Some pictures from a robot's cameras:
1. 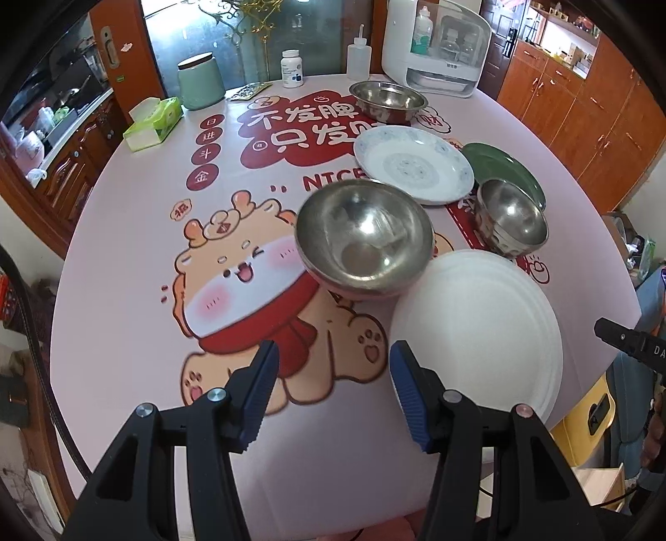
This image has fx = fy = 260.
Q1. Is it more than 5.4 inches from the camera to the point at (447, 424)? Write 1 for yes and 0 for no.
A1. 0

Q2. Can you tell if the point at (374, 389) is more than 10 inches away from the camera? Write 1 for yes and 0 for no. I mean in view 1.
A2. 0

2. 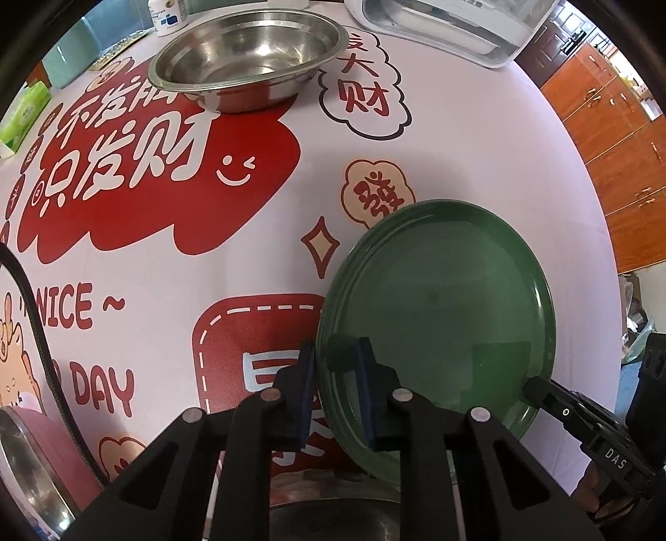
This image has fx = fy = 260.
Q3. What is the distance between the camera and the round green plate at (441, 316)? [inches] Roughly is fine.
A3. 5 inches, roughly.

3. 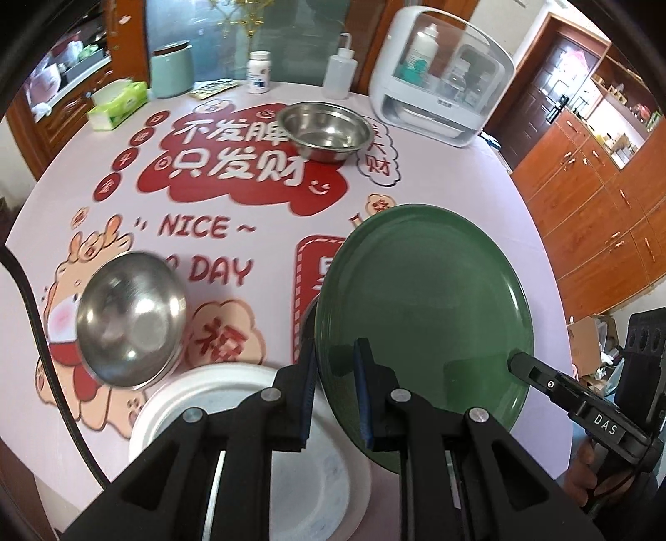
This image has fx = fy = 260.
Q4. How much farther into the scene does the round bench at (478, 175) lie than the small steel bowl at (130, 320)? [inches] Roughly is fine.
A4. 11 inches more distance.

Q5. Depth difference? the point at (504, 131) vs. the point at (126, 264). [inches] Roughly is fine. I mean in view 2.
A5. Estimated 3 inches.

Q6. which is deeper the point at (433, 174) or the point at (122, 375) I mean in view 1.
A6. The point at (433, 174) is the farther one.

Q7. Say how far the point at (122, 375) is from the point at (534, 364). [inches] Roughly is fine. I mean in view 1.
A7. About 19 inches apart.

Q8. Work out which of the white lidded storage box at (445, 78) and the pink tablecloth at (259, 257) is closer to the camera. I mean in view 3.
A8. The pink tablecloth is closer.

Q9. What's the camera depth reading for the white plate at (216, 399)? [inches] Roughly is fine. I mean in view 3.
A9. Maybe 8 inches.

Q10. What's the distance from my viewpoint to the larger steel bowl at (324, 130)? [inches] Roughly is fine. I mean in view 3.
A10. Somewhere near 15 inches.

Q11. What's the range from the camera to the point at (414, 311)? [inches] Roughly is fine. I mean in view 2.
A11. It's 5 inches away.

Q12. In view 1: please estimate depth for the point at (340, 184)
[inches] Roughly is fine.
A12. The camera is 9 inches from the point at (340, 184).

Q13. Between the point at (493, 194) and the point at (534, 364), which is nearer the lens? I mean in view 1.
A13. The point at (534, 364).

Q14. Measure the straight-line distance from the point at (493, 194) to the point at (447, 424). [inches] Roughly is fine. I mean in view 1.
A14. About 12 inches apart.

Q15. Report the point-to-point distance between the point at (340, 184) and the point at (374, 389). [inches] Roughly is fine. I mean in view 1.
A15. About 8 inches.

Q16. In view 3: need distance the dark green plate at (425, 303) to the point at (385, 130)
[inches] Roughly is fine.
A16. Around 18 inches, point to point.

